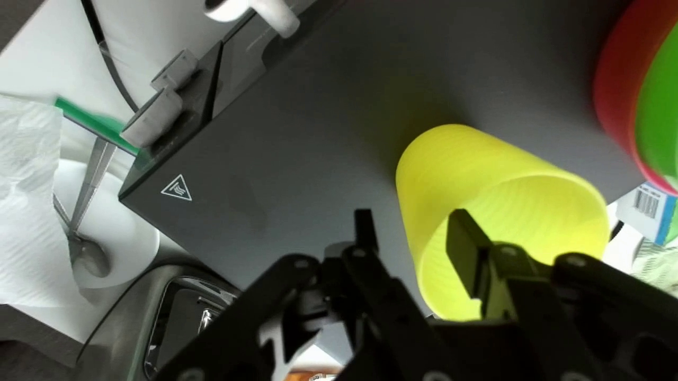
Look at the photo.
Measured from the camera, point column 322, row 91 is twenty centimetres away.
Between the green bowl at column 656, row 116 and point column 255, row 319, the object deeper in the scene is the green bowl at column 656, row 116.
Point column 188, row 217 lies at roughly twenty-two centimetres from the camera.
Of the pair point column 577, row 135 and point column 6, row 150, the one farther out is point column 6, row 150.
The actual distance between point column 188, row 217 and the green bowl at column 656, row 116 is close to twenty-three centimetres.
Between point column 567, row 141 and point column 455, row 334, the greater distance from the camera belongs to point column 567, row 141.
